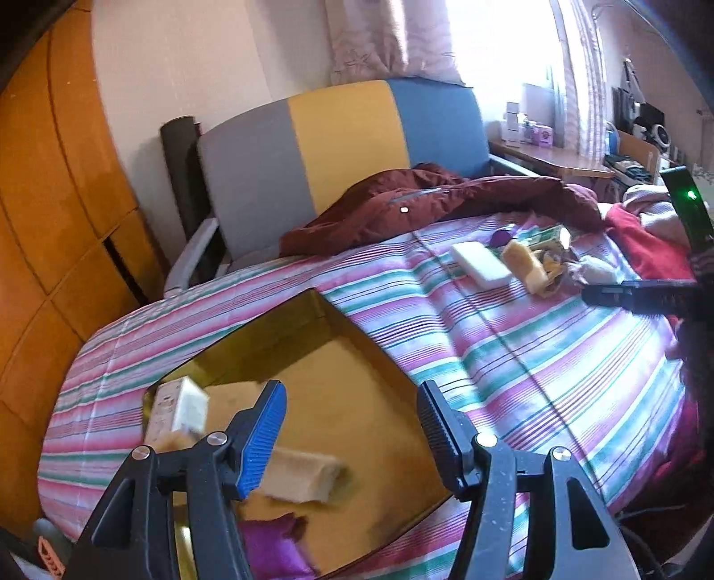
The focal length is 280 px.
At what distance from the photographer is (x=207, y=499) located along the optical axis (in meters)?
0.050

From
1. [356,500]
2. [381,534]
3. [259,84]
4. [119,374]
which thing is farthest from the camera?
[259,84]

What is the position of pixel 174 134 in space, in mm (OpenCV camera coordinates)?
(-708, -710, 761)

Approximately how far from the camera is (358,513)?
7.31 inches

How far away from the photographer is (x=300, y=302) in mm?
335

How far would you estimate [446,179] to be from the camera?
22.87 inches

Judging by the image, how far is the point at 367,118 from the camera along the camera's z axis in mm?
793

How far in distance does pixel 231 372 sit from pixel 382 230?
32.9cm

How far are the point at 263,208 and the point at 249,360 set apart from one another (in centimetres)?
74.9

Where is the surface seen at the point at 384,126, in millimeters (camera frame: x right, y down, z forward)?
(118, -658, 812)

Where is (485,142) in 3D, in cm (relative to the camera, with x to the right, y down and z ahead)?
(54.5, -68.4, 86.2)

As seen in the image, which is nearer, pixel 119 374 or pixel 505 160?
pixel 119 374

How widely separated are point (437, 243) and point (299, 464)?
402 millimetres

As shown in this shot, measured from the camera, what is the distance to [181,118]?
29.33 inches

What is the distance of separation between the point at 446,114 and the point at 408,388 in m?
1.045

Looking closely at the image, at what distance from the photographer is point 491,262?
1.174 feet

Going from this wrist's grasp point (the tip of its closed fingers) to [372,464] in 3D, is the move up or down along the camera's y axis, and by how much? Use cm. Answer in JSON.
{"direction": "down", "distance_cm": 10.1}

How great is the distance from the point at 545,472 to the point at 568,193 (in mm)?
593

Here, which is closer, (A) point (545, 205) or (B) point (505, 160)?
(A) point (545, 205)

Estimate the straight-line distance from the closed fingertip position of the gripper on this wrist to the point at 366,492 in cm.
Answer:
13.9

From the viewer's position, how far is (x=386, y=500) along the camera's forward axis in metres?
0.190

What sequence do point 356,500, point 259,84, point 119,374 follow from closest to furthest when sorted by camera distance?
point 356,500 → point 119,374 → point 259,84

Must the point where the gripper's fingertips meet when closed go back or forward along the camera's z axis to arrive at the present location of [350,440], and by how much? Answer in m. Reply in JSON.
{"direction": "forward", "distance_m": 0.108}

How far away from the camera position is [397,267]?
42.3 cm

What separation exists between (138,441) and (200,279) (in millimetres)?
922

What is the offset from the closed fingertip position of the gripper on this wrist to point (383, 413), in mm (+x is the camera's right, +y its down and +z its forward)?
(31, 64, 122)

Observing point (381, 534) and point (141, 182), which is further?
point (141, 182)
